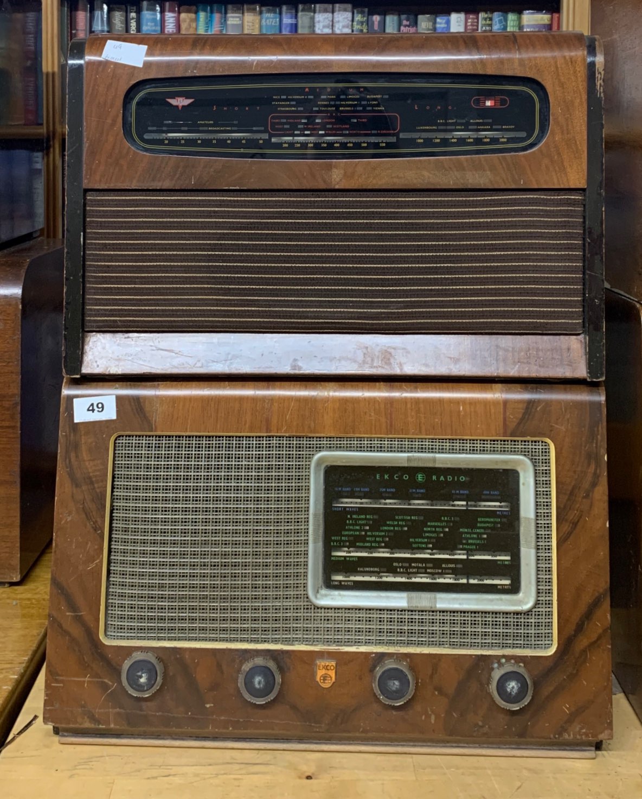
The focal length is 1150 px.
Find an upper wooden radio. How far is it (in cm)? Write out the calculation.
Pixel: (336, 205)
Edges: (69, 209), (599, 201)
Size in pixels = √((599 - 69)² + (209 - 201)²) = 530 px
True size ≈ 52.4 cm
Distance from the camera = focal length · true size / size in pixels = 1150 · 52.4 / 530 = 113.7 cm
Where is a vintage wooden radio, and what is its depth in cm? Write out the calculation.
Pixel: (332, 564)
Edges: (57, 560), (608, 568)
Size in pixels = √((608 - 57)² + (568 - 560)²) = 551 px
True size ≈ 54.0 cm
Distance from the camera = focal length · true size / size in pixels = 1150 · 54.0 / 551 = 112.7 cm
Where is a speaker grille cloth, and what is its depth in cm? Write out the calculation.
Pixel: (332, 261)
Edges: (84, 261), (579, 261)
Size in pixels = 579 - 84 = 495 px
True size ≈ 49.0 cm
Distance from the camera = focal length · true size / size in pixels = 1150 · 49.0 / 495 = 113.8 cm
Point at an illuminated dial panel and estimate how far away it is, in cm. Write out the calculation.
Pixel: (337, 114)
Edges: (123, 118), (547, 114)
Size in pixels = √((547 - 123)² + (118 - 114)²) = 424 px
True size ≈ 41.7 cm
Distance from the camera = focal length · true size / size in pixels = 1150 · 41.7 / 424 = 113.1 cm
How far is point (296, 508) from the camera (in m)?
1.134
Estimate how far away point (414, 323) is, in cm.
114.0
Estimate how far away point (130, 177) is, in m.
1.141
